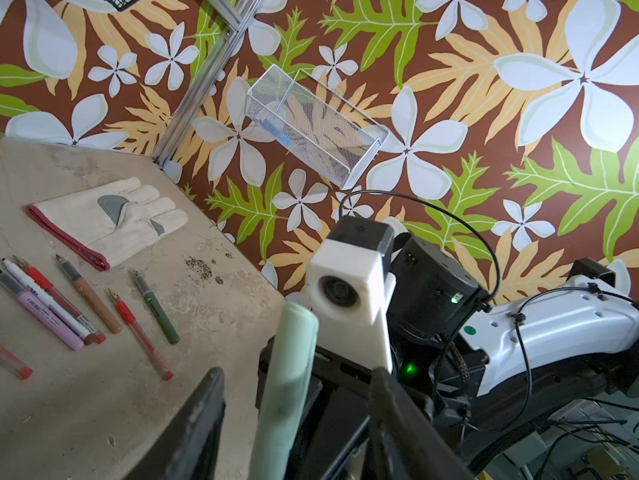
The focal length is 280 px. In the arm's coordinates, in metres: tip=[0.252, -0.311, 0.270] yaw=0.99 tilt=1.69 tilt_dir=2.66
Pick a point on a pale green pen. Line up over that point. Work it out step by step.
Pale green pen: at (292, 350)
Where the gripper would land: (295, 387)
Gap right in the image ≈ -0.009 m
Gap up in the image ≈ 0.001 m
Image right, in the arm's axes = (cos(yaw), sin(yaw)) = (cos(0.99), sin(0.99)) = (0.549, 0.836)
Image up, in the arm's axes = (-sin(yaw), cos(yaw)) = (-0.836, 0.549)
Move = gap right × image right + gap up × image up = -0.009 × (0.549, 0.836) + 0.001 × (-0.836, 0.549) = (-0.006, -0.007) m
Goal = tip + move = (0.252, -0.311) + (-0.006, -0.007) = (0.246, -0.318) m
Length of the move = √((-0.006)² + (-0.007)²) = 0.009 m
Lined up before moving (within 0.02 m)? 0.009 < 0.02, so yes
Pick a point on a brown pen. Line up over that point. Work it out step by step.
Brown pen: at (78, 282)
Where the gripper would land: (295, 387)
Gap right in the image ≈ -0.151 m
Gap up in the image ≈ 0.239 m
Image right, in the arm's axes = (cos(yaw), sin(yaw)) = (cos(0.99), sin(0.99)) = (0.549, 0.836)
Image up, in the arm's axes = (-sin(yaw), cos(yaw)) = (-0.836, 0.549)
Move = gap right × image right + gap up × image up = -0.151 × (0.549, 0.836) + 0.239 × (-0.836, 0.549) = (-0.283, 0.005) m
Goal = tip + move = (0.252, -0.311) + (-0.283, 0.005) = (-0.031, -0.306) m
Length of the move = √((-0.283)² + 0.005²) = 0.283 m
Lined up before moving (within 0.02 m)? 0.283 ≥ 0.02, so no
